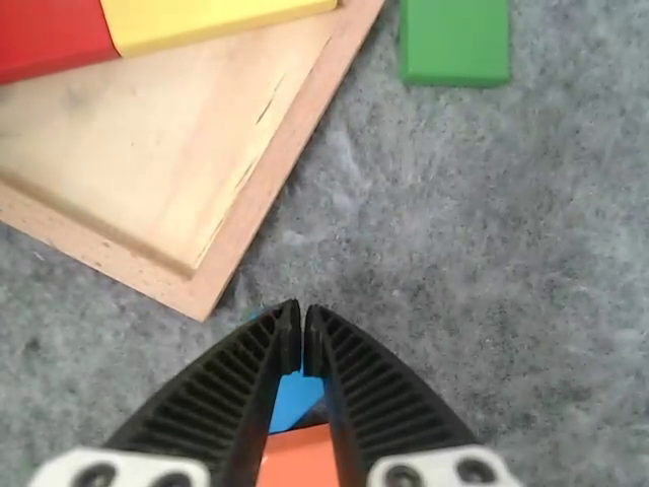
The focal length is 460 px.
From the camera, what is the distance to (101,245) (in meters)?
0.143

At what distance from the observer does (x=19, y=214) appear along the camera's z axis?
0.139 m

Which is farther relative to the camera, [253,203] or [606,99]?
[606,99]

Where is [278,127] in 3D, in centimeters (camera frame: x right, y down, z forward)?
(-1.3, -3.6, 14.7)

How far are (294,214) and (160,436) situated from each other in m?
0.086

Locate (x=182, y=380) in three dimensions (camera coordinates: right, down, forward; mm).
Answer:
(-28, 29, 94)

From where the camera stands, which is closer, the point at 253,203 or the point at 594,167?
the point at 253,203

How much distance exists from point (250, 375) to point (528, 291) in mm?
110

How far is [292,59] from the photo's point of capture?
0.488 ft

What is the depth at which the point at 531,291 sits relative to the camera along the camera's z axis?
16.4 cm

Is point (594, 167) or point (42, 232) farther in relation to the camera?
point (594, 167)

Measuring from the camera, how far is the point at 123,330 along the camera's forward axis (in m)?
0.147

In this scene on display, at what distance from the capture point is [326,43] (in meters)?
0.148

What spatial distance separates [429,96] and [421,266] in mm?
58

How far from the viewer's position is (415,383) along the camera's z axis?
0.097 meters

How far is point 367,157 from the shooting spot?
15.6cm

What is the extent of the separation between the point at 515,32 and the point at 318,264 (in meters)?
0.107

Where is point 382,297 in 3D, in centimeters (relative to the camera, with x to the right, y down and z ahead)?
(2.2, 2.0, 15.8)

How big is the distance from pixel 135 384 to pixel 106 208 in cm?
5.6

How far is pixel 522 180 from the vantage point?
16.3cm

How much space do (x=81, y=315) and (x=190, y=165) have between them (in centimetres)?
5.8
